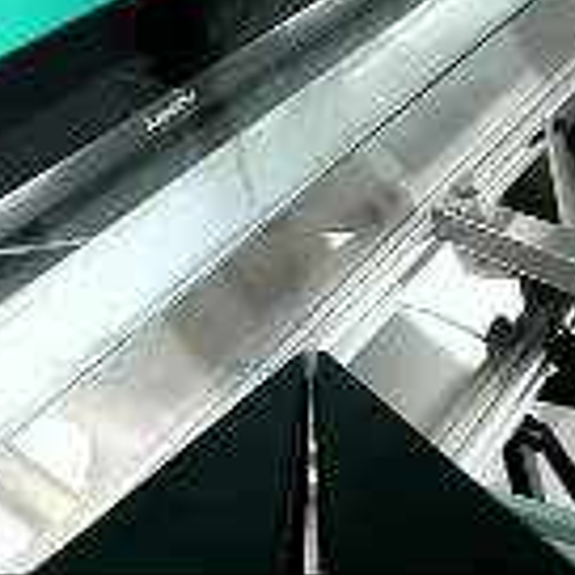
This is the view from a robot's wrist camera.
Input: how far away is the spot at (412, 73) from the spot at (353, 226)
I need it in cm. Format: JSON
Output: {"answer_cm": 9.1}
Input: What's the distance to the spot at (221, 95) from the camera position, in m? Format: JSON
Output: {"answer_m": 0.425}
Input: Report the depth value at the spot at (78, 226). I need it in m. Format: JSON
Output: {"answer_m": 0.374}
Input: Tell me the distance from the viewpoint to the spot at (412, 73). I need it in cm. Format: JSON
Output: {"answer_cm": 51.4}
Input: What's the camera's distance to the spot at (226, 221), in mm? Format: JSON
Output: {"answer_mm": 422}
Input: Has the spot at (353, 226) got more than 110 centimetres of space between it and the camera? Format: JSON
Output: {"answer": false}
